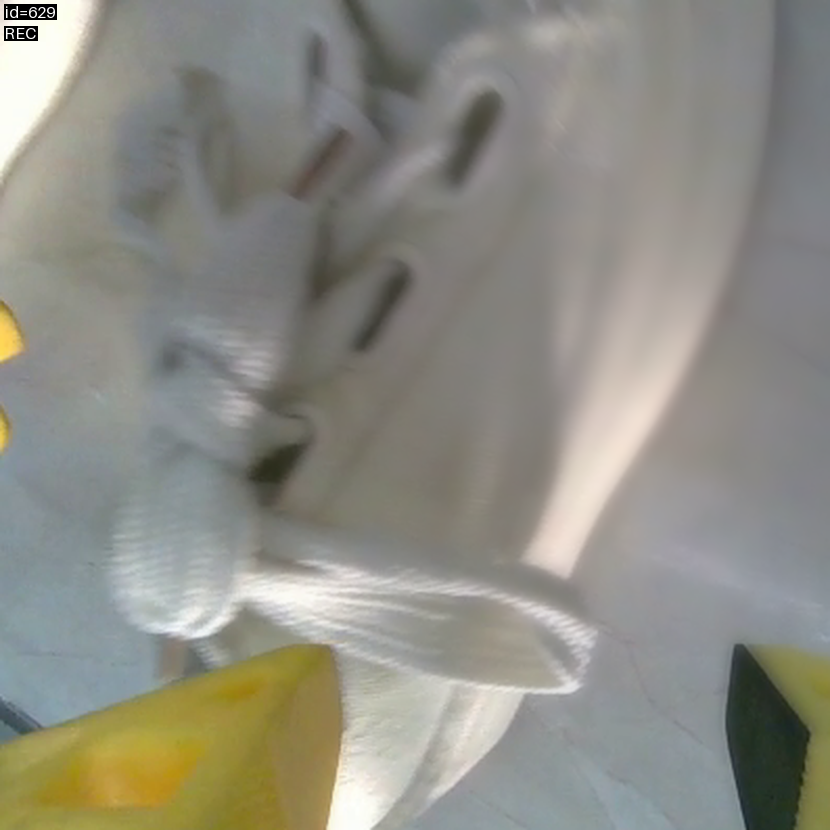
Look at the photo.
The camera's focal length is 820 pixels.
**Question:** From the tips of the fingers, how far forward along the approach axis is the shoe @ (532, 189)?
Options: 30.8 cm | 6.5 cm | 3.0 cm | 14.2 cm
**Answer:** 6.5 cm

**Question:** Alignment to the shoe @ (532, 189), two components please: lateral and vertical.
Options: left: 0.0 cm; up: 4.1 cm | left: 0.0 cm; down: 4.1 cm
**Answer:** left: 0.0 cm; up: 4.1 cm

